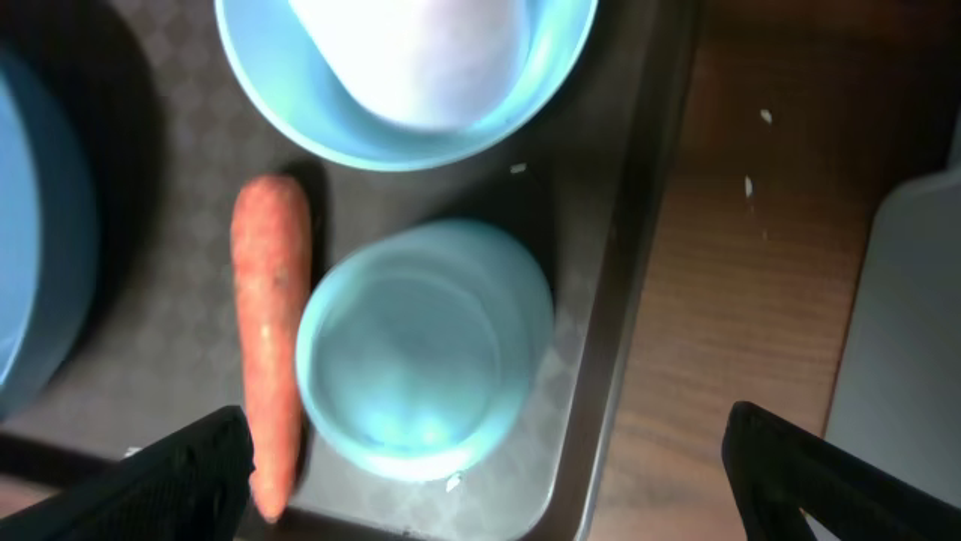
The bowl at pixel x=425, y=332 — how far ahead of the fingertips along the approach axis? Use meters. Tell me briefly. Answer: About 0.023 m.
Estimate the left/right move needed to align the gripper with the bowl at pixel x=425, y=332. Use meters. Tell me briefly. Answer: Roughly 0.011 m left.
Gripper-frame vertical error to the bowl at pixel x=425, y=332? Use meters. Tell me briefly. Answer: Looks like 0.012 m up.
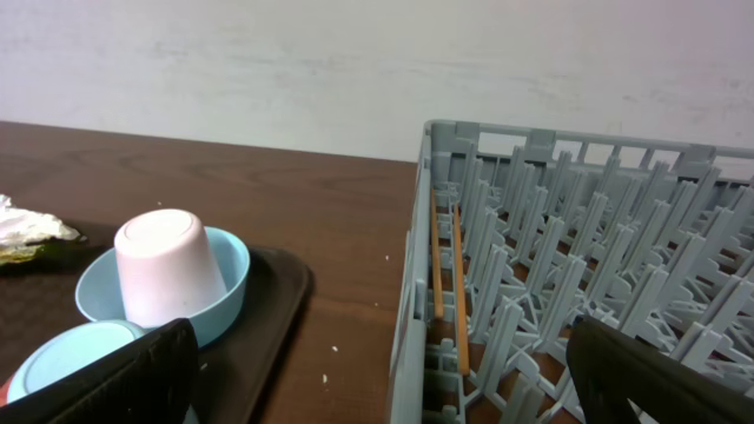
The small pale-blue bowl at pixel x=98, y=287 — how far ahead of the fingertips along the approach axis? Use meters. Tell me briefly. Answer: About 0.156 m.
Estimate the left/right move needed to align the gripper with the small pale-blue bowl. Use meters. Tell me briefly. Answer: Roughly 0.203 m left.
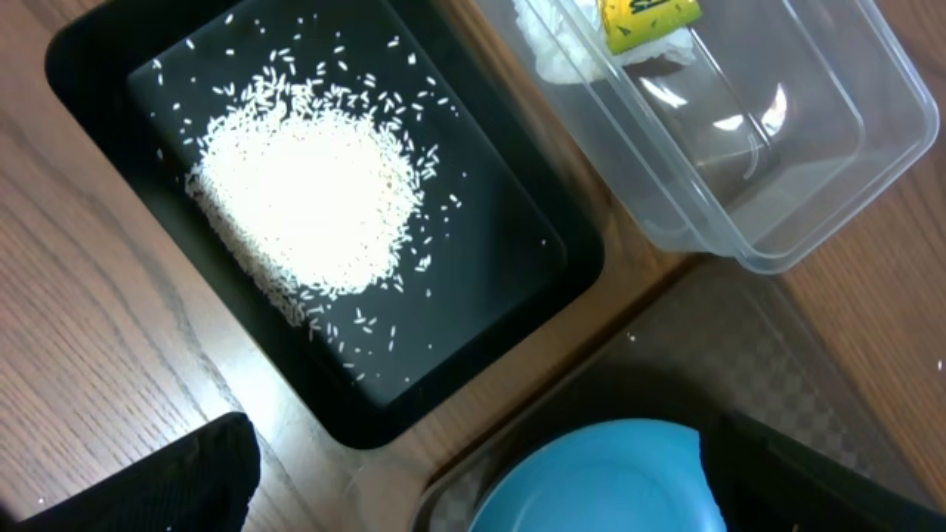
The black tray at pixel x=521, y=256 — how far ahead of the fingertips along the approach axis? Use meters. Tell me briefly. Answer: About 0.210 m.
Estimate the left/right move needed to align the gripper with the black tray at pixel x=521, y=256. Use meters. Tell me briefly. Answer: Roughly 0.029 m right.
